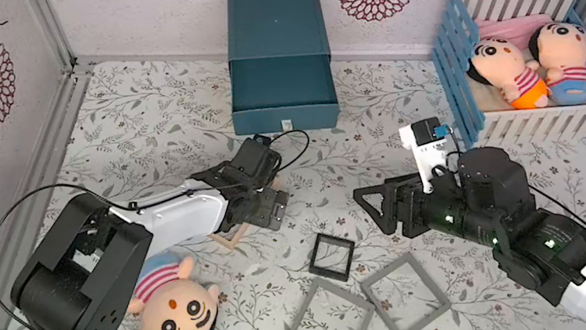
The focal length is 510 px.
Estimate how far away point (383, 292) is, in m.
0.888
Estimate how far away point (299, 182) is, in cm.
102.6
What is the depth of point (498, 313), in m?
0.865
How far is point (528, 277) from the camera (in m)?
0.530
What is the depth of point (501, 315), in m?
0.860
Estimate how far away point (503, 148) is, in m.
0.575
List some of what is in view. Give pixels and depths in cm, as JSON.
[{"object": "black brooch box", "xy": [331, 256], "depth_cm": 93.0}, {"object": "plush doll blue pants", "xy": [563, 48], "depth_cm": 104.5}, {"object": "plush doll orange pants", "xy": [498, 64], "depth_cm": 104.9}, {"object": "blue white toy crib", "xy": [515, 60], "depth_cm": 103.8}]
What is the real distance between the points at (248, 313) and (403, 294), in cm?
26.6
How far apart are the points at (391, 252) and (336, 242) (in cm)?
10.1
